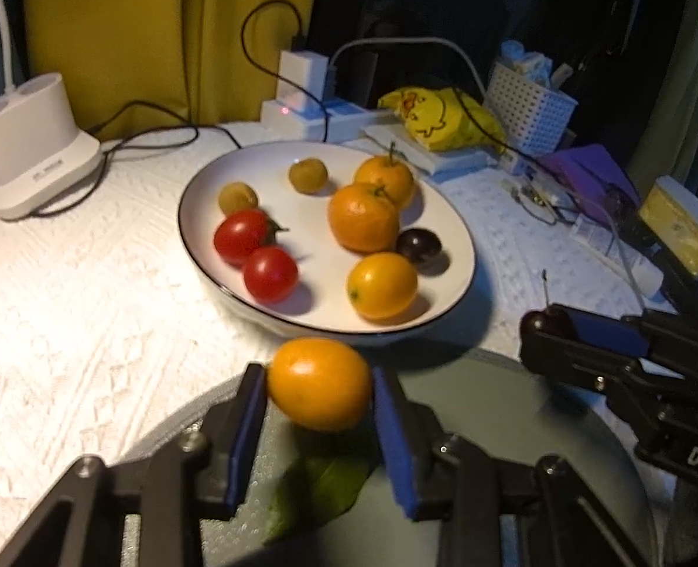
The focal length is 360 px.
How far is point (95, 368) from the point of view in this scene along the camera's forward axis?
0.130m

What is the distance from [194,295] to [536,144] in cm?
44.9

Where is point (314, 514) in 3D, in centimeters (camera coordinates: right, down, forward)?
(-1.1, 8.6, 11.3)

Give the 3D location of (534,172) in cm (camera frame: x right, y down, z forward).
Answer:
(22.7, -13.4, 38.0)

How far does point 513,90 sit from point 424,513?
1.557ft

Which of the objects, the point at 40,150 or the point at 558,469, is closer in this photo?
the point at 558,469

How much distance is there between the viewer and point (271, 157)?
24.5cm

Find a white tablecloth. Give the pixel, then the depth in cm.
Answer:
(28,330), 12.7 cm

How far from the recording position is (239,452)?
0.076 m

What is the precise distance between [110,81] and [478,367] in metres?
0.361

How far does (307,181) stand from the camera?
0.239 meters

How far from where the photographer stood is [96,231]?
186 millimetres

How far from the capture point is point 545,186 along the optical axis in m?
0.353

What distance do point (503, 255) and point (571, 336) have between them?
5.21 inches

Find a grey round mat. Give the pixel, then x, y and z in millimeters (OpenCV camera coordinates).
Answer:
(525, 420), at (95, 72, 164)

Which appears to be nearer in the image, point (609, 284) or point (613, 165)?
point (609, 284)

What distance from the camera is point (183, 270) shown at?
18.4cm

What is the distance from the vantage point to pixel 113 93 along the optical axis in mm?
240

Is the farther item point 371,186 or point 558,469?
point 371,186
